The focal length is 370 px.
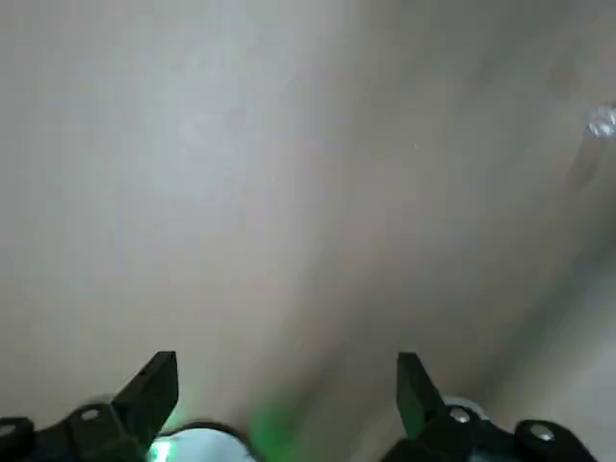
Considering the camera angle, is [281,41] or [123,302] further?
[123,302]

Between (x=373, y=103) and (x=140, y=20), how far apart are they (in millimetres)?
246

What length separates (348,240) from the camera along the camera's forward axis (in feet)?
1.53

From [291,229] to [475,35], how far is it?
0.928 feet

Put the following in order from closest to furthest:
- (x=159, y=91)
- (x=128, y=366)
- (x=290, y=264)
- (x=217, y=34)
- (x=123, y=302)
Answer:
(x=217, y=34) → (x=159, y=91) → (x=290, y=264) → (x=123, y=302) → (x=128, y=366)

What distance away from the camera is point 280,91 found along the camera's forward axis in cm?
38.9

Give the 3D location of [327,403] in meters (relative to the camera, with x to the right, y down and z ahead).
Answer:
(0.029, 0.271, 0.602)

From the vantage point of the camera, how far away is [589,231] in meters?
0.46

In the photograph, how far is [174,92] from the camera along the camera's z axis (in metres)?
0.39

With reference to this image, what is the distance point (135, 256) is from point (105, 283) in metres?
0.07

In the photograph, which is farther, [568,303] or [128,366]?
[128,366]

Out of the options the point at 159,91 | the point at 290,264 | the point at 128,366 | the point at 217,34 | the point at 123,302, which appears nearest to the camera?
the point at 217,34

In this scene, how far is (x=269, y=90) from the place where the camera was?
39.0cm

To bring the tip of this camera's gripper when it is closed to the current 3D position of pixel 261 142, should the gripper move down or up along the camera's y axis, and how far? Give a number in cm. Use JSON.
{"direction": "up", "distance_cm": 15.4}

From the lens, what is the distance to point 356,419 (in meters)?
0.62

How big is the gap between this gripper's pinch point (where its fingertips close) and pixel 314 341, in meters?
0.40

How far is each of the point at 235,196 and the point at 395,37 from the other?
24.1 cm

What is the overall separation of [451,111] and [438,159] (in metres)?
0.05

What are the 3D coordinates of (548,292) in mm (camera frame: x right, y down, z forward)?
(321, 75, 498)

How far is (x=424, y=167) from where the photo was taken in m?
0.42

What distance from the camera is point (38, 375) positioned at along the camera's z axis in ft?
1.92

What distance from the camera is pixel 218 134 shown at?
1.347ft

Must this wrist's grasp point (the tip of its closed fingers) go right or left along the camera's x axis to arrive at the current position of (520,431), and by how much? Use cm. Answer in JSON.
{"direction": "right", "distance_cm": 6.1}

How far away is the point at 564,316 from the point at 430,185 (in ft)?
0.94

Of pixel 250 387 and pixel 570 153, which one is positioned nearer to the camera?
pixel 570 153

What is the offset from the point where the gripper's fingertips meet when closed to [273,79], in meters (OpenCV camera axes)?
(-0.029, -0.213, 0.228)

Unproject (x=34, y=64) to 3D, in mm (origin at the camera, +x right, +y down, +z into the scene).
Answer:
(-284, -177, 381)
